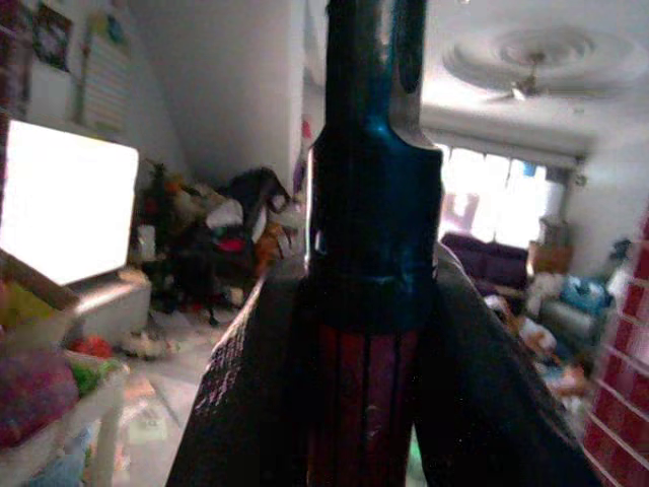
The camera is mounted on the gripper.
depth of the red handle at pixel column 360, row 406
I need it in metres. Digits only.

0.071

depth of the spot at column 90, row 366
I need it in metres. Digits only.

1.023

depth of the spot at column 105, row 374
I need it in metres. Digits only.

1.010

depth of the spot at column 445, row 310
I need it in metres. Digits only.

0.064

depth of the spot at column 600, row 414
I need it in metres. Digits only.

0.577

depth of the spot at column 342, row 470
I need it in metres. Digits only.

0.075

